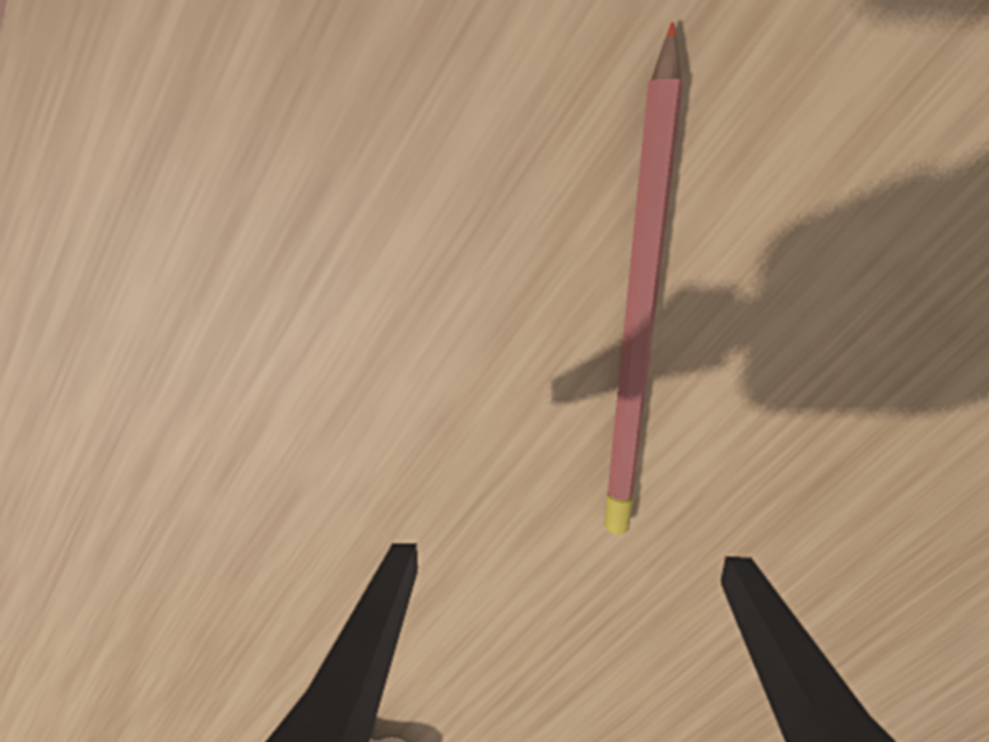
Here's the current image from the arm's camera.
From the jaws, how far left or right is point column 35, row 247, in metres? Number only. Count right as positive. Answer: -0.150
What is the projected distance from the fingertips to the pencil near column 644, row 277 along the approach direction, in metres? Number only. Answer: 0.049
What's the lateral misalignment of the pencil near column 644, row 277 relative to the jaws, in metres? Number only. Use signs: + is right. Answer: 0.022
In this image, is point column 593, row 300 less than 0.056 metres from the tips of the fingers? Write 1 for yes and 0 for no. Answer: 0
